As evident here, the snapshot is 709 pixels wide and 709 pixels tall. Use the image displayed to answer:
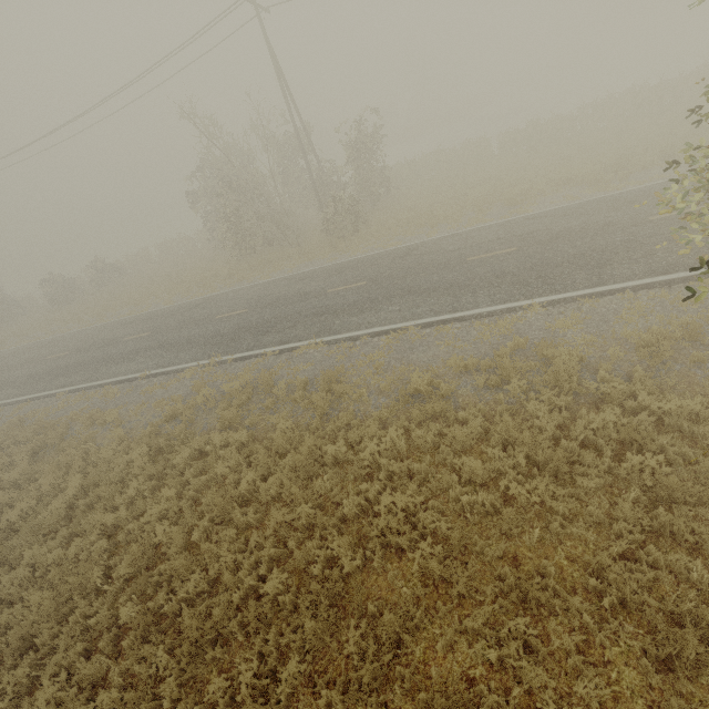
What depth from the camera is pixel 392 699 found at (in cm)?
480

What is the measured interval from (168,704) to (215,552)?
2150 mm

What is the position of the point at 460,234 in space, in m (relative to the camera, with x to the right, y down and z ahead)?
(4.82, -5.47, 16.14)

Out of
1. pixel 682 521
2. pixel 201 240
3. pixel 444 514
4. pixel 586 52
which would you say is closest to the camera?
pixel 682 521

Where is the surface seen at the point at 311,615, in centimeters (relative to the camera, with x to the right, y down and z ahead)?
(-70, 427, 580)

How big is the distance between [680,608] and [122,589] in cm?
952

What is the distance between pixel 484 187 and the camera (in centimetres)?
2036

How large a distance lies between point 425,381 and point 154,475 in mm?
7764

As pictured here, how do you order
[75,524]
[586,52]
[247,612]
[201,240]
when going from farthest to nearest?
[586,52] > [201,240] > [75,524] > [247,612]

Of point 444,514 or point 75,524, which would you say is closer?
point 444,514

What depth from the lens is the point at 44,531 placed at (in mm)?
9039

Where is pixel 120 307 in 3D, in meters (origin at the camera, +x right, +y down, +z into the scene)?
(-17.00, -3.42, 25.72)

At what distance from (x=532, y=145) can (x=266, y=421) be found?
27.0 metres

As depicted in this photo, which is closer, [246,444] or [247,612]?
[247,612]

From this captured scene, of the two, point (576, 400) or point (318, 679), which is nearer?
point (318, 679)

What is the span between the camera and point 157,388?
13.7 metres

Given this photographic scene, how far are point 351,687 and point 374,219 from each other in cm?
2126

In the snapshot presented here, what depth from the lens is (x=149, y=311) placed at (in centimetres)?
2183

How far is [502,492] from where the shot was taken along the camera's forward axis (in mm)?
6582

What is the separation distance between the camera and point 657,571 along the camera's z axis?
486cm

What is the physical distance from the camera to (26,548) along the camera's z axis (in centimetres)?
850

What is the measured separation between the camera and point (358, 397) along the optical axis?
9.59m
